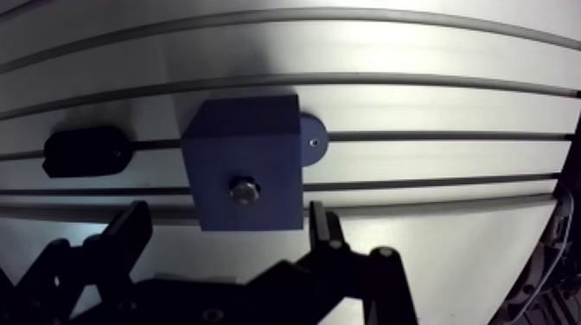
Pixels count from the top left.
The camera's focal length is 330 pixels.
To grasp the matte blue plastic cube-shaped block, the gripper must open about 72 mm.
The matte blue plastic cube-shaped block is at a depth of 196 mm.
